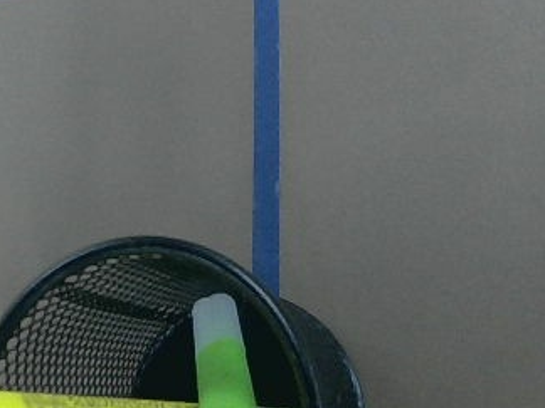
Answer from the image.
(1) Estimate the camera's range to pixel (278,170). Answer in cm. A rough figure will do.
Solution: About 29cm.
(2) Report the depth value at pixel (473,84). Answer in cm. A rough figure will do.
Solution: Pixel (473,84) sits about 28cm away.
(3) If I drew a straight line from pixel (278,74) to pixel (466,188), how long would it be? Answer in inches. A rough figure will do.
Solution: I'd say 3in.
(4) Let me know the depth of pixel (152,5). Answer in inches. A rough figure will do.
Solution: The camera is 12in from pixel (152,5).
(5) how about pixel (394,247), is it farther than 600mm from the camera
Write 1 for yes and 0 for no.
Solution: 0
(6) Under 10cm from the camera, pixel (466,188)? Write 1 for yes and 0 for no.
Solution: 0
